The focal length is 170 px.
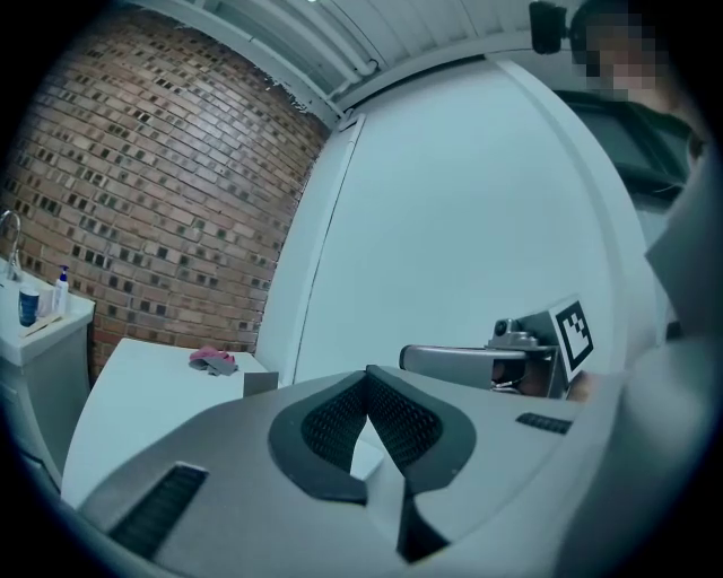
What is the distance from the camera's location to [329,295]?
62.4 cm

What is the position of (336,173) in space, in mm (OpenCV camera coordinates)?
(-144, -630, 811)

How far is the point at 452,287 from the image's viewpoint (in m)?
0.392

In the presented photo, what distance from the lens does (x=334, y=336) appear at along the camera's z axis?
55.9cm

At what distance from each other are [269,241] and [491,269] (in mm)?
1054

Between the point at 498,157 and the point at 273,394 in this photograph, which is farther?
the point at 498,157

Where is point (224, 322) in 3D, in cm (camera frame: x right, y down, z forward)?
(-71.1, 16.7, 72.9)

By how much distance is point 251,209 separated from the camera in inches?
31.63

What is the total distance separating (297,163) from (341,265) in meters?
0.958

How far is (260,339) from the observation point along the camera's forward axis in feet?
2.806

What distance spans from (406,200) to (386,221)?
0.334 ft

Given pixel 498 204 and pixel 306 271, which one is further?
pixel 306 271

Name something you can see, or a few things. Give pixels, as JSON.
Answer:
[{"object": "holder", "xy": [261, 382]}]

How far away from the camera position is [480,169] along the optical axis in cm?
40.6

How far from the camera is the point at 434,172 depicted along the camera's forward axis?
0.503 metres

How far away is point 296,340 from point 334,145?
1.343m

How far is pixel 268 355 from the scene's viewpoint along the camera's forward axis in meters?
0.766

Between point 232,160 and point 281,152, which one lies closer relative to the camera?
point 232,160
